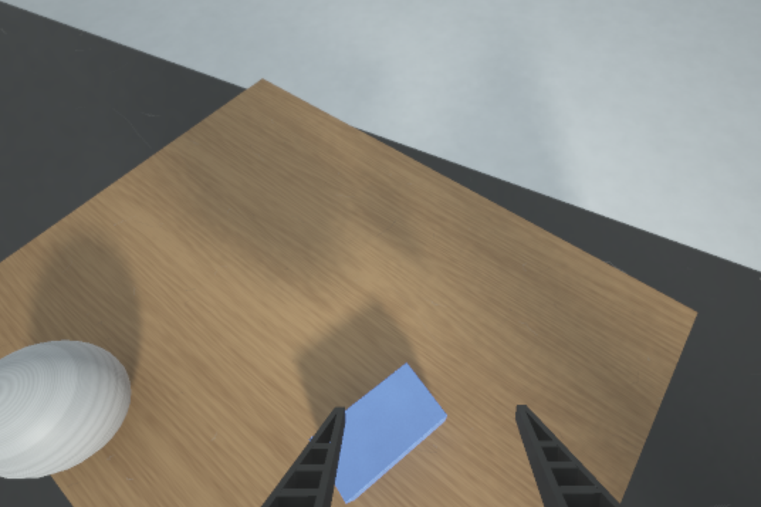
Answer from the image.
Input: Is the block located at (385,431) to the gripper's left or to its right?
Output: left
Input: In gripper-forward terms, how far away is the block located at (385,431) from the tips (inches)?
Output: 0.7
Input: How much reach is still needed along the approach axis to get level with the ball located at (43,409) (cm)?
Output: 0.8
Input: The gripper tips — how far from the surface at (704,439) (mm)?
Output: 169
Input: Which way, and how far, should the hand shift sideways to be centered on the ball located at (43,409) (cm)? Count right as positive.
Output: -17.7
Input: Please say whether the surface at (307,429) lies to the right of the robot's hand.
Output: No.
